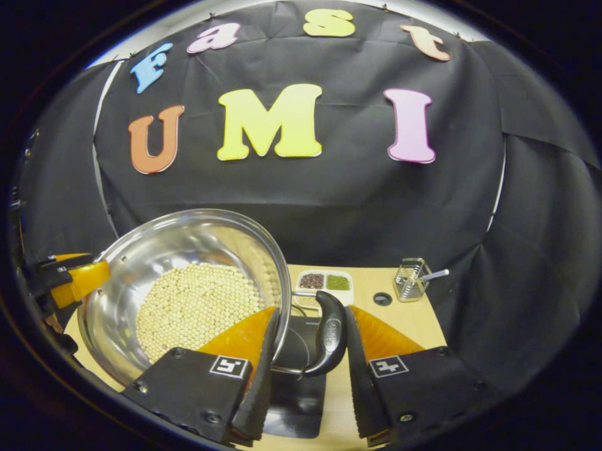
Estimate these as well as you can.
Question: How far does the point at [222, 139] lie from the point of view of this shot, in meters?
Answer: The depth is 0.611 meters.

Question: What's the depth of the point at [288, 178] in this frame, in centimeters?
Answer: 66.2 centimeters, roughly.

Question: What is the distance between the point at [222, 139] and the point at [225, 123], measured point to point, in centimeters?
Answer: ~6.6 centimeters

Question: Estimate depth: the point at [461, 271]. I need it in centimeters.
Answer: The camera is 69.8 centimeters from the point at [461, 271].

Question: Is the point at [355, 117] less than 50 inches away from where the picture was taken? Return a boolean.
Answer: True

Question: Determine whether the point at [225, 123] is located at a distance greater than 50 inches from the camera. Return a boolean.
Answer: False

